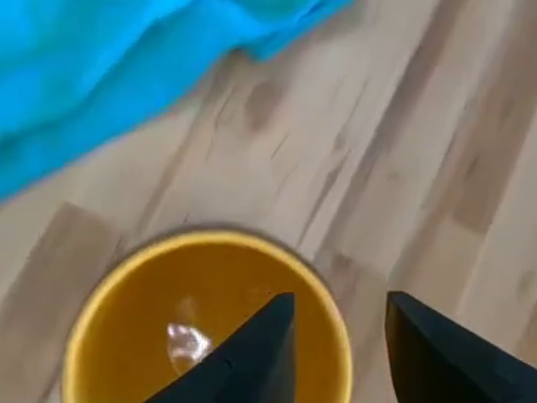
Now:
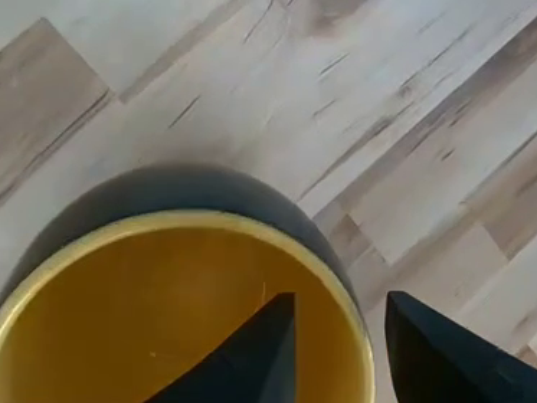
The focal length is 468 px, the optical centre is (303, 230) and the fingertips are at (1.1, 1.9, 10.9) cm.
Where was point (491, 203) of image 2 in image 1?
[448, 197]
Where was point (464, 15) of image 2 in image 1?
[359, 74]
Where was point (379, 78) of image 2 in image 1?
[316, 144]
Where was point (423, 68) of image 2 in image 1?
[347, 121]
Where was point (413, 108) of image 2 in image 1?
[352, 153]
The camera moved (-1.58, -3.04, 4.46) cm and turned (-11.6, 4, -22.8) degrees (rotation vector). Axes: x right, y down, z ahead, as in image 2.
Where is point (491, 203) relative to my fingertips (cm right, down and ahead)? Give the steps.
Same point in image 1: (448, 197)
Lens distortion: small
Without the rotation = (448, 197) rotated by (11.6, -4, 22.8) degrees = (437, 157)
Disparity in x = 437 - 491 = -54 px
Pixels from centre = 437 - 303 = 134 px
Depth = (focal length * move right - pixels from centre * move ahead) / disparity = (468 * (-1.58) - 134 * 4.46) / (-54) = (-739.44 - 597.64) / (-54) = -1337.08 / (-54) = 24.8 cm
Right of the camera = (x - centre x) * depth / focal length = (491 - 303) * 24.8 / 468 = 10.0 cm
Down from the camera = (y - centre y) * depth / focal length = (203 - 230) * 24.8 / 468 = -1.4 cm
Offset = (right, down, depth) - fingertips = (10.0, -1.4, 24.8) - (1.1, 1.9, 10.9) = (8.9, -3.3, 13.9) cm
Between the fingers? no
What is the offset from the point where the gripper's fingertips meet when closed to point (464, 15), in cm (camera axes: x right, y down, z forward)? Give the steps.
Same point in image 1: (359, 74)
Lens distortion: small
Without the rotation = (359, 74) rotated by (11.6, -4, 22.8) degrees = (410, -4)
Disparity in x = 410 - 464 = -54 px
Pixels from centre = 410 - 303 = 107 px
Depth = (focal length * move right - pixels from centre * move ahead) / disparity = (468 * (-1.58) - 107 * 4.46) / (-54) = (-739.44 - 477.22) / (-54) = -1216.66 / (-54) = 22.5 cm
Right of the camera: about 7.9 cm
Down from the camera: about -10.5 cm
Offset = (right, down, depth) - fingertips = (7.9, -10.5, 22.5) - (1.1, 1.9, 10.9) = (6.8, -12.4, 11.6) cm
Between the fingers? no
